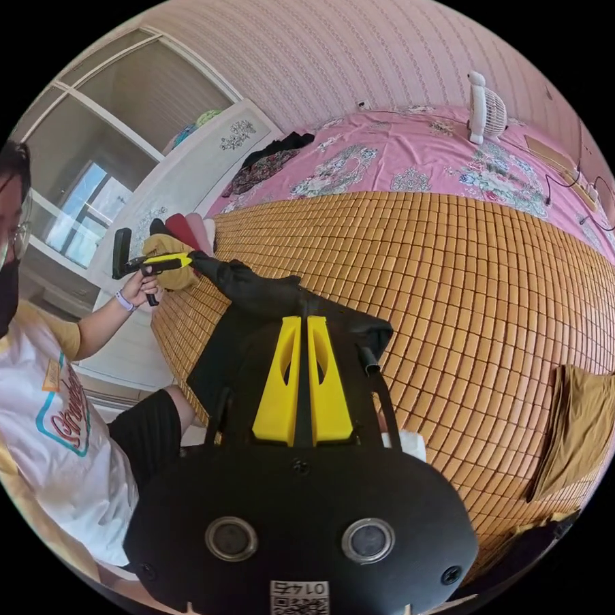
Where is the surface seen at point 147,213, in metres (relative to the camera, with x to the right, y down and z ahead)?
(-1.062, -0.645, 0.918)

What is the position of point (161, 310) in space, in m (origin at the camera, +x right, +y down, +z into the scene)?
(-0.894, 0.011, 0.970)

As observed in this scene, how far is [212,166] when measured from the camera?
1140mm

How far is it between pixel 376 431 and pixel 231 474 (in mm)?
48

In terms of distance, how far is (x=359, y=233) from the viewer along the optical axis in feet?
1.563

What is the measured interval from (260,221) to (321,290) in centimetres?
50.6

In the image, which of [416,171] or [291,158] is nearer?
[416,171]

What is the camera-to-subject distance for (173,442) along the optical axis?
0.432 meters

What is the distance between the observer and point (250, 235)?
755 millimetres

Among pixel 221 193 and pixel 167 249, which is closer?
pixel 167 249

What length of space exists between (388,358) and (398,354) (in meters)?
0.020

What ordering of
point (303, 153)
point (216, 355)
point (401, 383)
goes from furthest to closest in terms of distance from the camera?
1. point (303, 153)
2. point (216, 355)
3. point (401, 383)

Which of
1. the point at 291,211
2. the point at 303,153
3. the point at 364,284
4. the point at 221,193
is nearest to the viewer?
the point at 364,284

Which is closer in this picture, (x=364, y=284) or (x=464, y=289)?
(x=464, y=289)

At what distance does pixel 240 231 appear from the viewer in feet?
2.707

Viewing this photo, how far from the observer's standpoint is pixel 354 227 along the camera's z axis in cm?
49.4

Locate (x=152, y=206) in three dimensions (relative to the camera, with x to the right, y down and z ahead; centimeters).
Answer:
(-103.7, -70.0, 92.6)

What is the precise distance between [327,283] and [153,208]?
133.7cm

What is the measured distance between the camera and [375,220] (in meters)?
0.472

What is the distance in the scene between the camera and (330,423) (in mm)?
58

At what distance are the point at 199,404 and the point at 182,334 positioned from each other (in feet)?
1.151

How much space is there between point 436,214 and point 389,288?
25.1 cm

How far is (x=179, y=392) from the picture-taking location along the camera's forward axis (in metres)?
0.573
